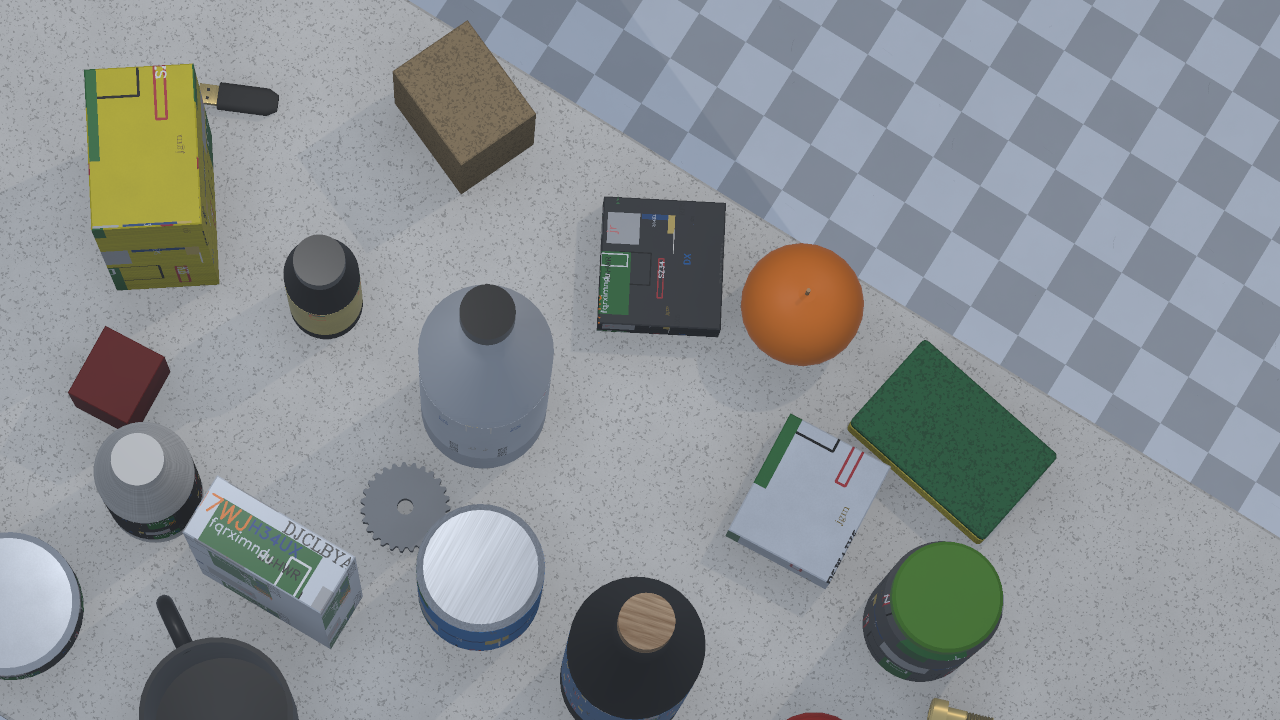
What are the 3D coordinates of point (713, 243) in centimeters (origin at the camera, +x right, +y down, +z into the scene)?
(4.4, -7.0, 240.9)

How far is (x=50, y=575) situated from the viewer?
2.35m

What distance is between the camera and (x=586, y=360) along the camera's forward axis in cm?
241.9

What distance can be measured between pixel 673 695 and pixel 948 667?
20.1 centimetres

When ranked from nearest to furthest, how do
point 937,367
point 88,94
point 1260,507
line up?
point 88,94, point 937,367, point 1260,507

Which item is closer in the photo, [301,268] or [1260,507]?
[301,268]

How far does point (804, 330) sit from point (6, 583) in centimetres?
49.4

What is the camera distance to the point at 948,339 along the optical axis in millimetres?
2432

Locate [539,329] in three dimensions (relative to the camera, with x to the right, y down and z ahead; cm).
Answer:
(-5.6, -1.7, 221.6)

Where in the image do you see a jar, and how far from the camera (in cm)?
(933,611), 225.3 cm

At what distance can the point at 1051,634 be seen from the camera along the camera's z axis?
2402mm

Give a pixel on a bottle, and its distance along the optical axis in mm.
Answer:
(323, 287), 2295 mm

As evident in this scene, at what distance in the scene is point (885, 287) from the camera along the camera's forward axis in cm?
338.9

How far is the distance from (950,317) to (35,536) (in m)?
1.19

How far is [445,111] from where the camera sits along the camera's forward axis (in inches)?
92.94

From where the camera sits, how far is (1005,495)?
238.9 cm

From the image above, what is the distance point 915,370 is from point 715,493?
14.2cm

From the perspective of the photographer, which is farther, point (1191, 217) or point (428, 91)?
point (1191, 217)

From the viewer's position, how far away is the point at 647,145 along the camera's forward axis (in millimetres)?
3401
